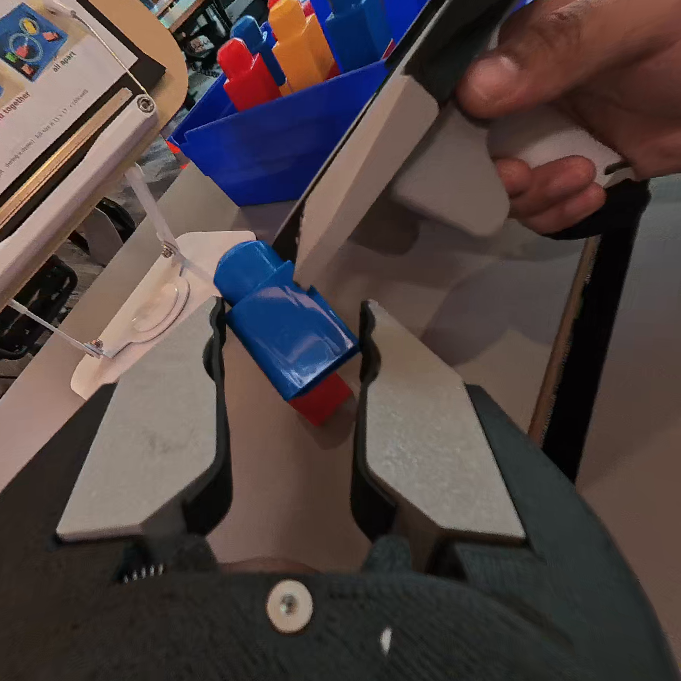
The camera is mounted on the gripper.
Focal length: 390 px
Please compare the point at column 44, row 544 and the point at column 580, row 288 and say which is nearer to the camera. The point at column 44, row 544
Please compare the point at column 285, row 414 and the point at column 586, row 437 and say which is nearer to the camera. The point at column 586, row 437
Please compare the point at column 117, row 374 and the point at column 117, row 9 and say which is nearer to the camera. The point at column 117, row 9
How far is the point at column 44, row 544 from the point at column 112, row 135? About 28.5 cm
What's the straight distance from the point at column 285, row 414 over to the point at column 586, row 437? About 15.8 cm
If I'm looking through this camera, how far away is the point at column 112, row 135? About 25.0 cm
